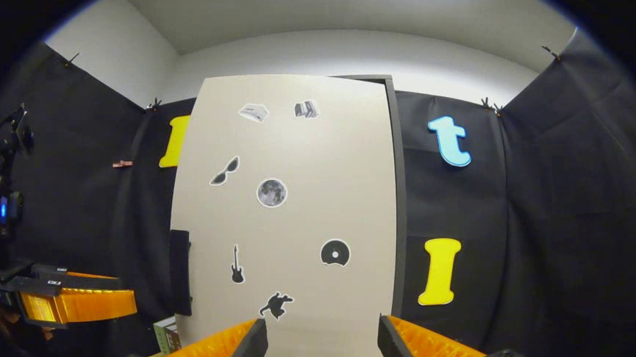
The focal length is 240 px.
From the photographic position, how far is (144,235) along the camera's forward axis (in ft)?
2.387

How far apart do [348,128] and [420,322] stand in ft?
2.655

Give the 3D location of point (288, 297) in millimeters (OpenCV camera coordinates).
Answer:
(-43, 190, 294)

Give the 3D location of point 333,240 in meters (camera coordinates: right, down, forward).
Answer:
(0.022, 0.099, 0.321)

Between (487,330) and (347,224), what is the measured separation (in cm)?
94.2

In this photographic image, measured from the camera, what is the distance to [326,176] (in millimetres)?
350

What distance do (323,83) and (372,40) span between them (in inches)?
45.33

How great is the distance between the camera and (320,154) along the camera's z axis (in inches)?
14.22

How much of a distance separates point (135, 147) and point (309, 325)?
114.7cm

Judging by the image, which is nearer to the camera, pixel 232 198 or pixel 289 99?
pixel 232 198

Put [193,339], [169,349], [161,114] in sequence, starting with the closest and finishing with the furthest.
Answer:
[193,339] < [169,349] < [161,114]

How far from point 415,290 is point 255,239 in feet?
2.216

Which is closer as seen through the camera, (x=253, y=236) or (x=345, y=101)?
(x=253, y=236)

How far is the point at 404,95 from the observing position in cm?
93.5

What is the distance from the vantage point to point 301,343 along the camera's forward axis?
0.882ft

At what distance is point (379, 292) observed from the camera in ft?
0.967

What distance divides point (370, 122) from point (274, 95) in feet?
0.576

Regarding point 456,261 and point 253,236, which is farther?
point 456,261

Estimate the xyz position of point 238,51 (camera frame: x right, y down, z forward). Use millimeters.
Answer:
(-508, -974, 1284)

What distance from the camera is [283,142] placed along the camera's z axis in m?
0.367

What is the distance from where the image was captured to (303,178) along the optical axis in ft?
1.144

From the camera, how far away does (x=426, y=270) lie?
71.2 centimetres

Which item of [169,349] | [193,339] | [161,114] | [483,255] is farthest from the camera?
[161,114]
